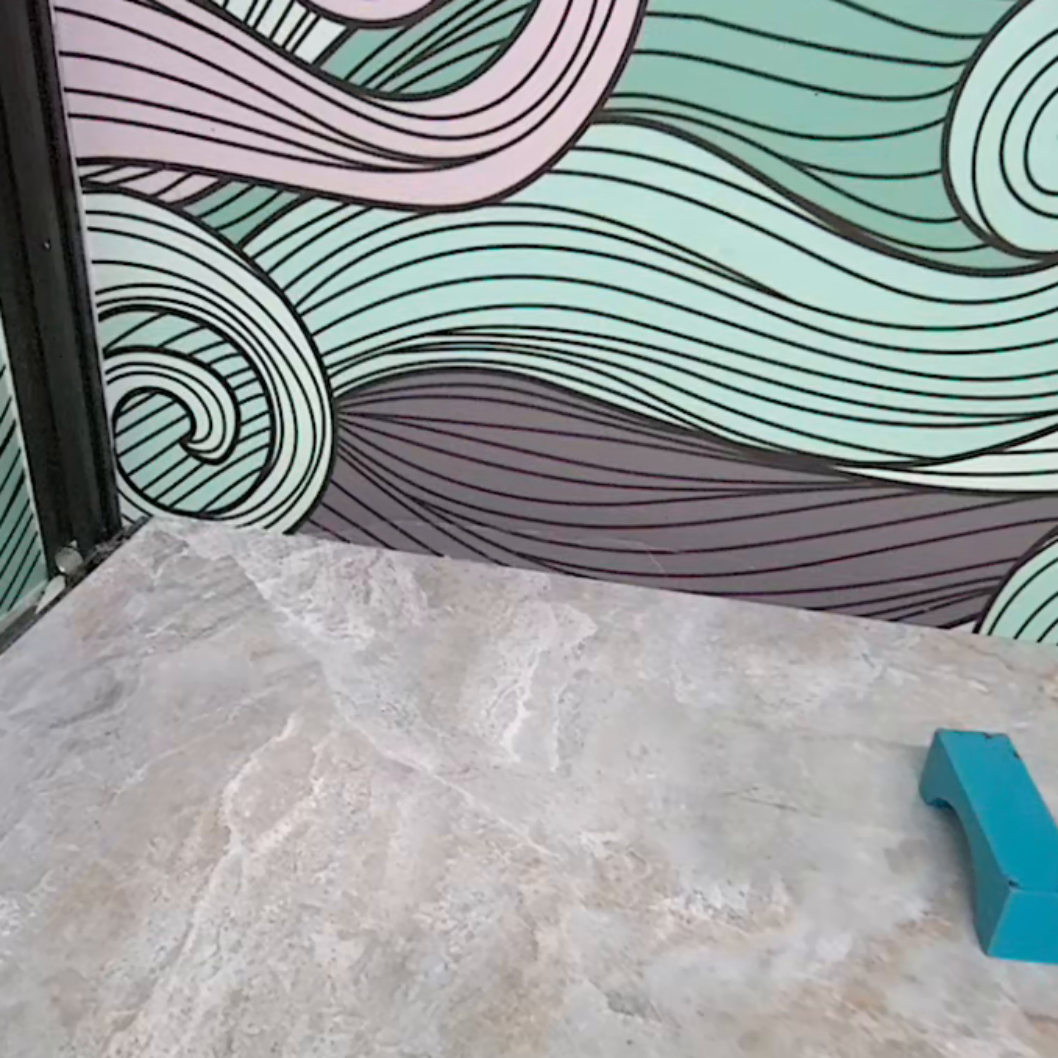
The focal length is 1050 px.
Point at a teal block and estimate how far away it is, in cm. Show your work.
Pixel: (1004, 848)
Endpoints: (962, 730), (1053, 963)
Span in pixels = √((1053 - 962)² + (963 - 730)²) = 250 px
Physical span ≈ 7.5 cm
Distance from the camera = focal length × physical span / span in pixels = 1050 × 7.5 / 250 = 31.5 cm
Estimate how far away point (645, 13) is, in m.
0.412
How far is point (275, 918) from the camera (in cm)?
30.2
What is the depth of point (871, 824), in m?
0.350
